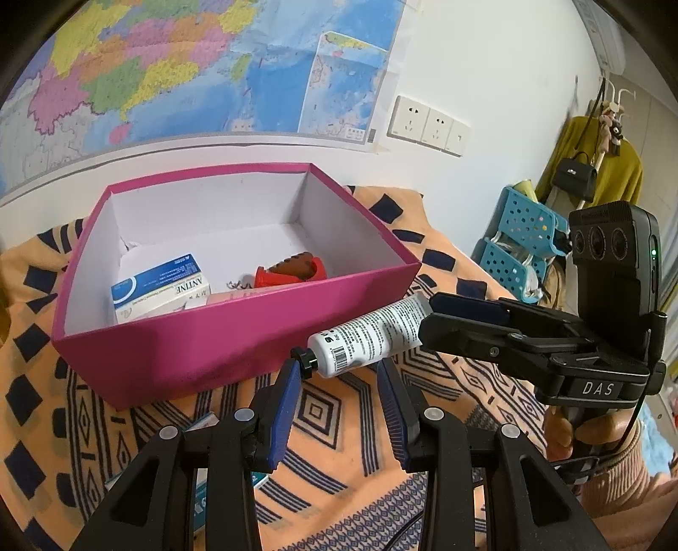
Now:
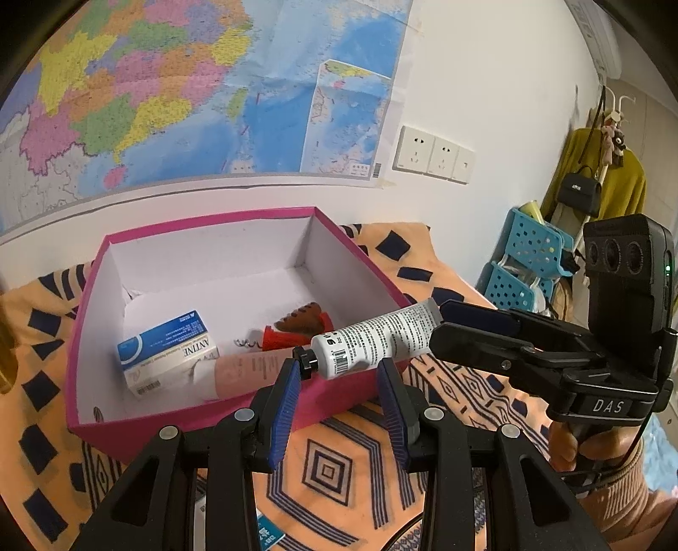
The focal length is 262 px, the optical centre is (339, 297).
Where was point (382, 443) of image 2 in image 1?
[371, 386]
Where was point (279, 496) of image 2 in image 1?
hidden
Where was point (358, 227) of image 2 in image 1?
[352, 188]
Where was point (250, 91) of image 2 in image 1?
[253, 57]
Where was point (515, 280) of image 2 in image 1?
[508, 256]
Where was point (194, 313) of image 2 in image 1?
[189, 256]
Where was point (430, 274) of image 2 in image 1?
[422, 237]
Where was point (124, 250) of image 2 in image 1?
[124, 200]
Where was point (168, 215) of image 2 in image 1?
[169, 169]
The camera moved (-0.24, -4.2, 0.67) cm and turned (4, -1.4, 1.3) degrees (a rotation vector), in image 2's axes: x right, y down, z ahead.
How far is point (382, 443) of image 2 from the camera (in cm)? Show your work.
In image 1: (371, 386)
Lens distortion: too large to triangulate
Depth by eye ≈ 22.3 cm
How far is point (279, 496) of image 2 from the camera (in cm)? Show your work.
In image 1: hidden, so can't triangulate
Depth by eye ≈ 16.6 cm
